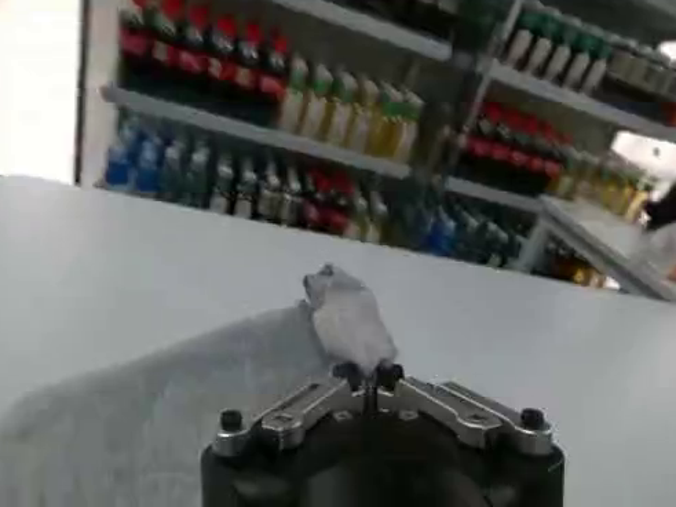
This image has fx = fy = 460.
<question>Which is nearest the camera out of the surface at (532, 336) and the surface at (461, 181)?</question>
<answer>The surface at (532, 336).</answer>
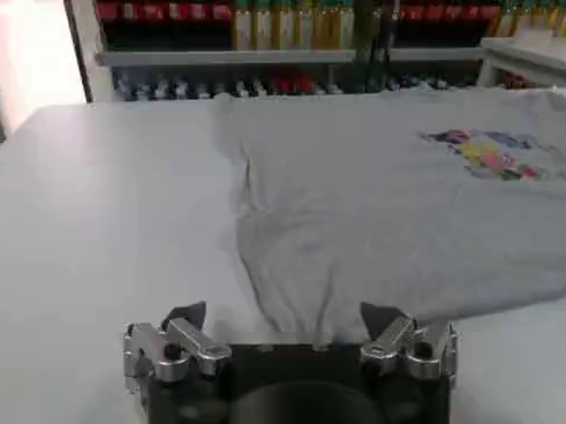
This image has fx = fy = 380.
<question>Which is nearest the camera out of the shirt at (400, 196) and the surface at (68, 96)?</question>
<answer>The shirt at (400, 196).</answer>
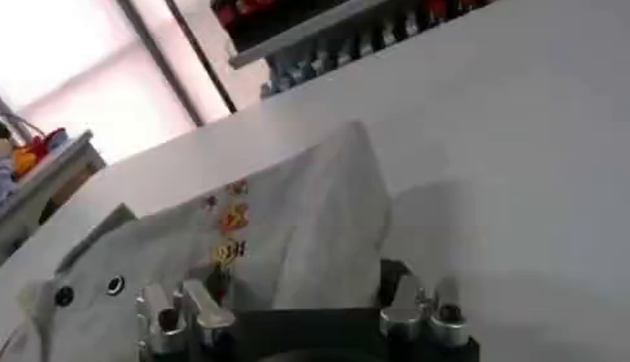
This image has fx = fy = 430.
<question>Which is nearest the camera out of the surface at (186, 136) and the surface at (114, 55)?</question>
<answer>The surface at (186, 136).</answer>
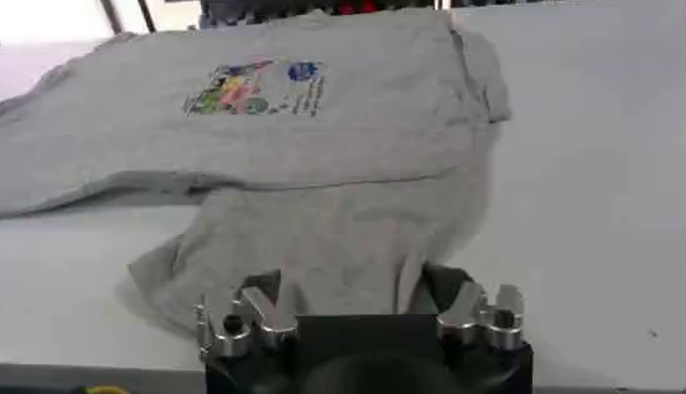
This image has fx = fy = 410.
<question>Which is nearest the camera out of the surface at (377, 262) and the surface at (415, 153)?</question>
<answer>The surface at (377, 262).</answer>
